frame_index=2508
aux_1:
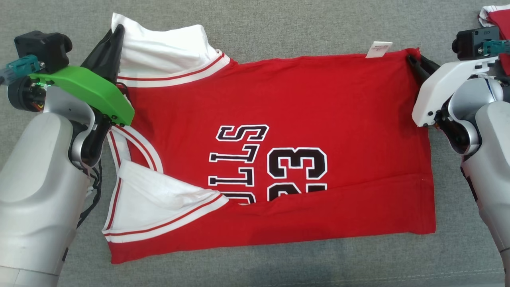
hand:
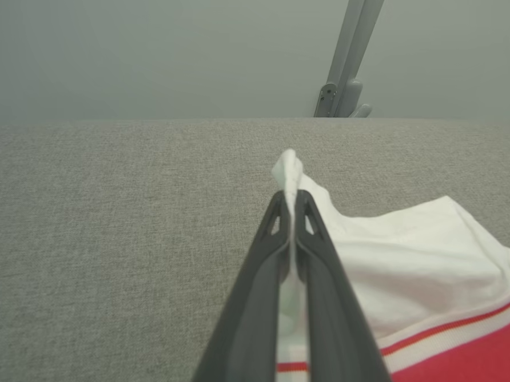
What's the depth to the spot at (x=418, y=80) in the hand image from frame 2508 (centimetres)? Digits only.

59.6

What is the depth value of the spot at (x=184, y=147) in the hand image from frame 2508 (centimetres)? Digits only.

23.0

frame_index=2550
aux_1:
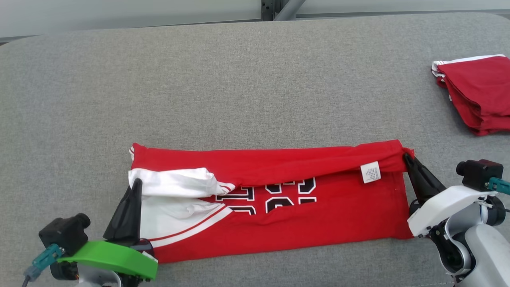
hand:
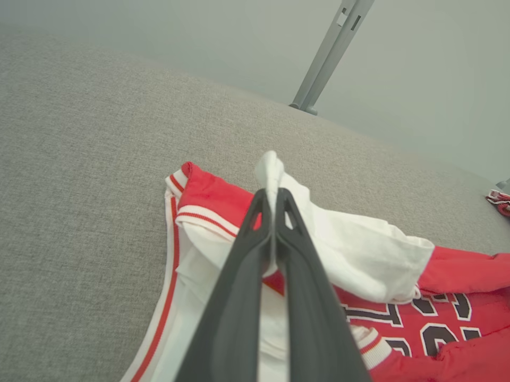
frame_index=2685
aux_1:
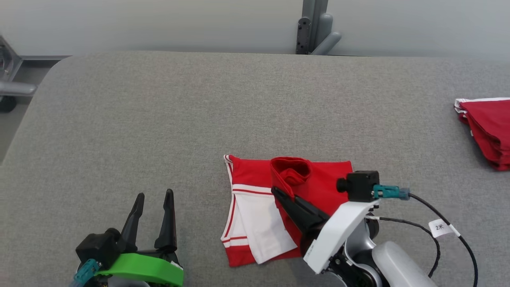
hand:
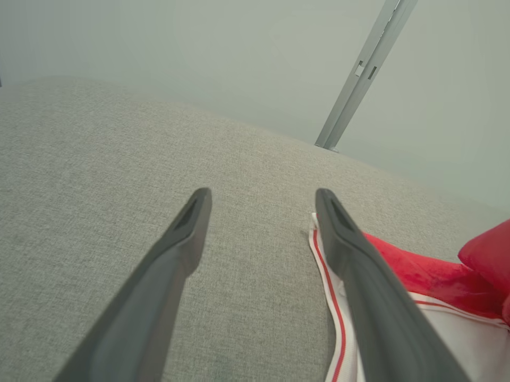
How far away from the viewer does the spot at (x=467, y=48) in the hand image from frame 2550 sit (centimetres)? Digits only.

65.4

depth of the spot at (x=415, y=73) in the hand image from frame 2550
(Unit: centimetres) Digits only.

70.4

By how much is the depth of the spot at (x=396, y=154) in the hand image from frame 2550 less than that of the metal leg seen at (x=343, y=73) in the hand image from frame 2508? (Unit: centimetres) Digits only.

12.5

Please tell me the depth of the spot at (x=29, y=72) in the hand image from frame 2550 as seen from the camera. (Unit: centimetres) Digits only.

25.3

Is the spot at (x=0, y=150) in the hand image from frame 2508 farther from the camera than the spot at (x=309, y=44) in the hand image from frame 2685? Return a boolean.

false

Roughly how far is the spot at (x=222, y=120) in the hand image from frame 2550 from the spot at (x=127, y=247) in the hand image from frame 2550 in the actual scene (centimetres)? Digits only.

18.6

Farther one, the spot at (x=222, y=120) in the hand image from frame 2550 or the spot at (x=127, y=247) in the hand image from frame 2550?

spot at (x=222, y=120) in the hand image from frame 2550

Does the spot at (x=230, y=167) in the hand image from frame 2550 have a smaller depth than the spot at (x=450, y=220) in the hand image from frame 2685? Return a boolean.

true

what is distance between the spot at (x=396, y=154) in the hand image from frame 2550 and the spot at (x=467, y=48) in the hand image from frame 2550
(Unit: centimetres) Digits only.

52.2

